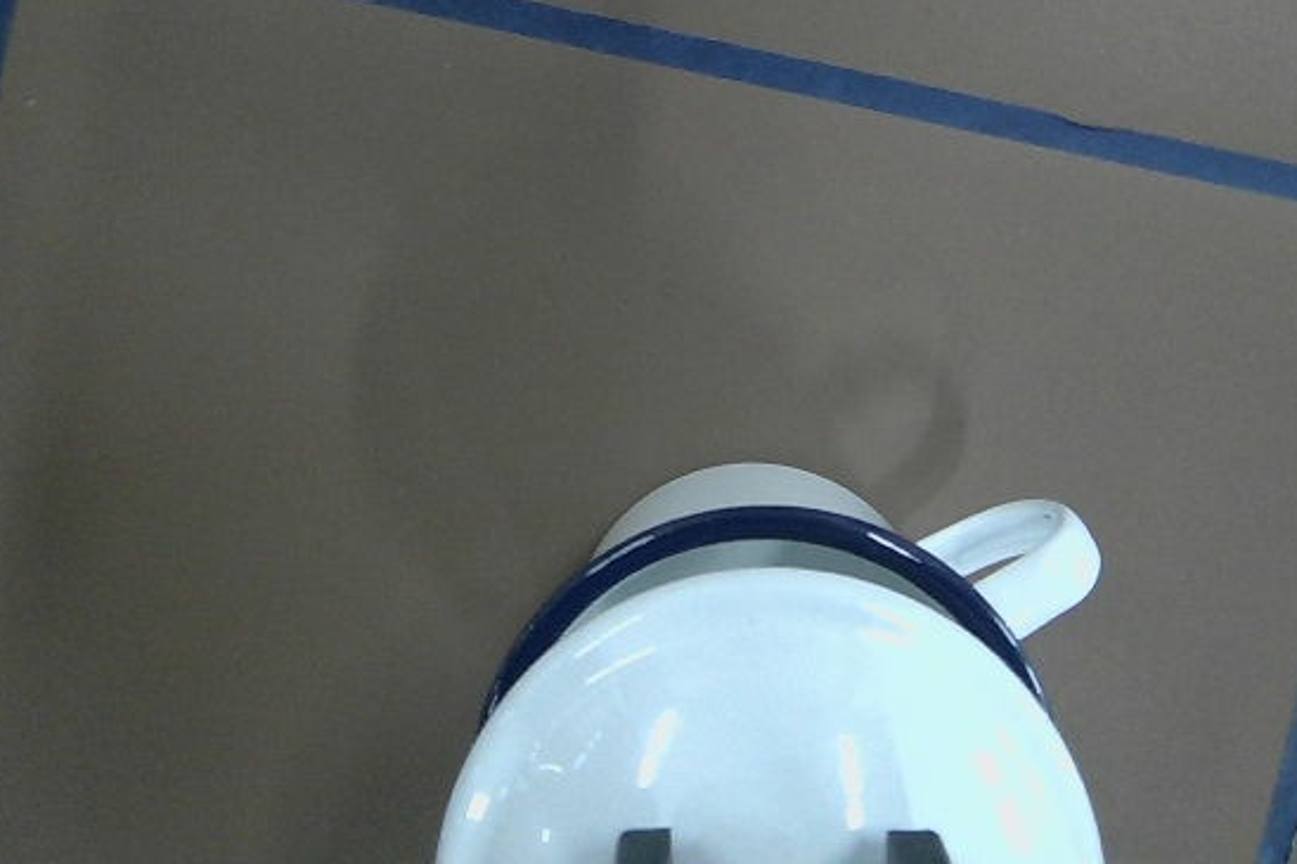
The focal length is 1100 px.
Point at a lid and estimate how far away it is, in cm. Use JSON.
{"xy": [789, 716], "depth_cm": 17.1}
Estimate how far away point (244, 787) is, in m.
0.303
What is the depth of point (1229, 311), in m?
0.299
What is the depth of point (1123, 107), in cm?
29.8
